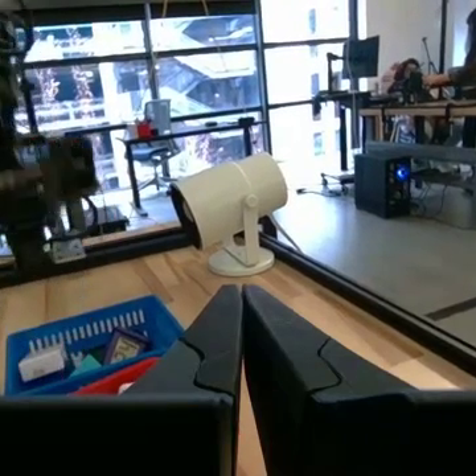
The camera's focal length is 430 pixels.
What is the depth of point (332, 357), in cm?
6.8
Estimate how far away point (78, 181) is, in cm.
43.2
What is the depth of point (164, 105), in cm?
418.7
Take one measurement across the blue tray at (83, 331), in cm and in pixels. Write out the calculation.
Physical span ≈ 15.7 cm
Edges: (5, 373), (178, 324)
Apparent span = √((178 - 5)² + (373 - 324)²) = 180 px
